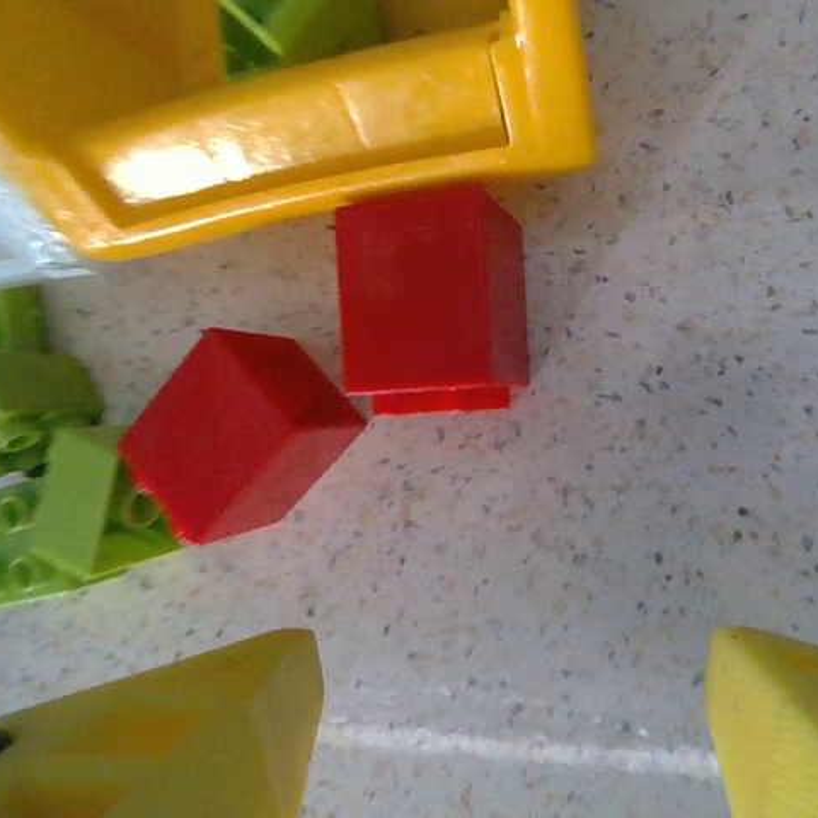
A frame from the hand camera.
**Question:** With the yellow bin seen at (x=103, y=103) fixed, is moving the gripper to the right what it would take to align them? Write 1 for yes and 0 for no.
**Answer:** 0

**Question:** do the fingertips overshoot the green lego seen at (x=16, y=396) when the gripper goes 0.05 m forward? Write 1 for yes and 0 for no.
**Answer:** 0

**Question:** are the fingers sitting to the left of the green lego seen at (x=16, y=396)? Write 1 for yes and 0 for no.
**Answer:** 0

